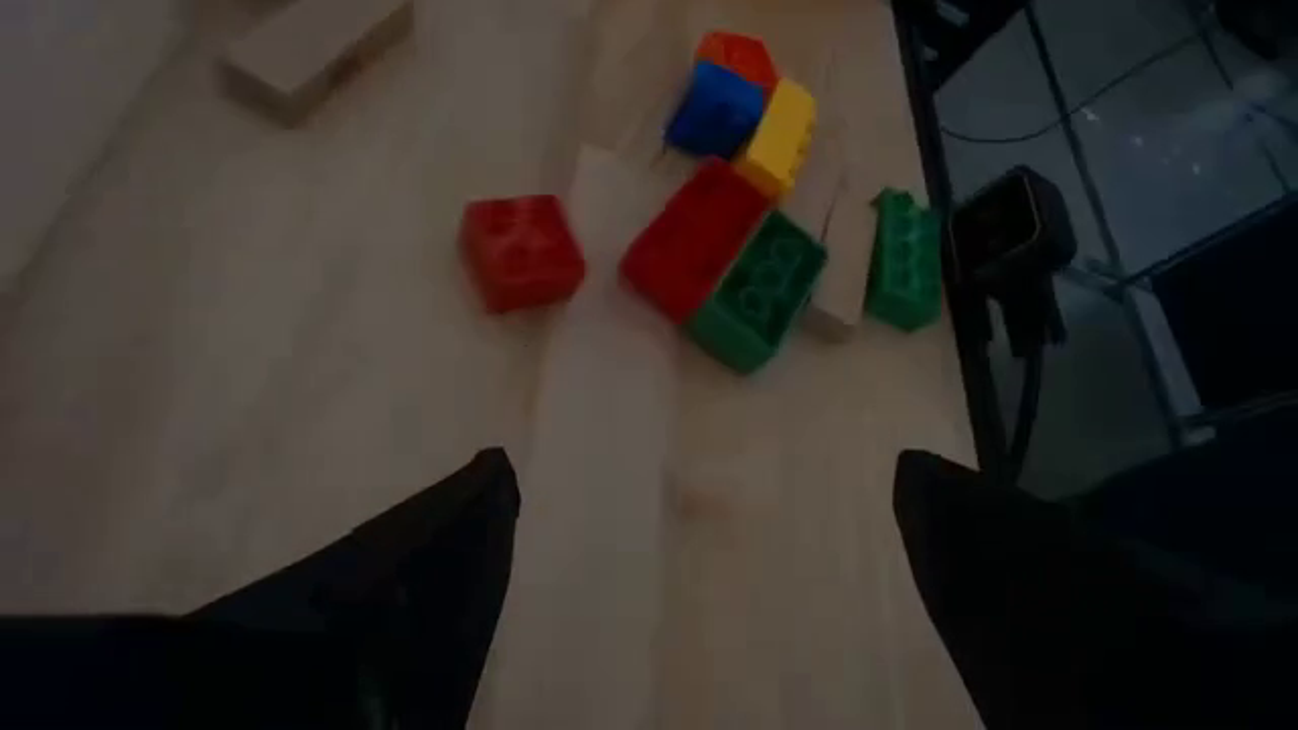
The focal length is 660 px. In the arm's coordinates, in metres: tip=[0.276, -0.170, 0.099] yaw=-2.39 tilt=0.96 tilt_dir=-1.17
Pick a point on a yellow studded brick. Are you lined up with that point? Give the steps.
Yellow studded brick: at (767, 163)
Spot straight below the gripper: (533, 598)
Offset right in the image ≈ 0.068 m
Offset up in the image ≈ 0.168 m
Image right, in the arm's axes = (cos(yaw), sin(yaw)) = (cos(-2.39), sin(-2.39)) = (-0.731, -0.683)
Image up, in the arm's axes = (-sin(yaw), cos(yaw)) = (0.683, -0.731)
Move = offset right × image right + offset up × image up = 0.068 × (-0.731, -0.683) + 0.168 × (0.683, -0.731) = (0.065, -0.169) m
Goal = tip + move = (0.276, -0.170) + (0.065, -0.169) = (0.341, -0.339) m
Distance to move = √(0.065² + (-0.169)²) = 0.181 m
Lined up (within 0.02 m)? 0.181 ≥ 0.02, so no
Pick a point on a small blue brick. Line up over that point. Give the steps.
Small blue brick: at (718, 114)
Spot straight below the gripper: (533, 598)
Offset right in the image ≈ 0.049 m
Offset up in the image ≈ 0.193 m
Image right, in the arm's axes = (cos(yaw), sin(yaw)) = (cos(-2.39), sin(-2.39)) = (-0.731, -0.683)
Image up, in the arm's axes = (-sin(yaw), cos(yaw)) = (0.683, -0.731)
Move = offset right × image right + offset up × image up = 0.049 × (-0.731, -0.683) + 0.193 × (0.683, -0.731) = (0.096, -0.175) m
Goal = tip + move = (0.276, -0.170) + (0.096, -0.175) = (0.372, -0.345) m
Distance to move = √(0.096² + (-0.175)²) = 0.200 m
Lined up before moving (within 0.02 m)? 0.200 ≥ 0.02, so no
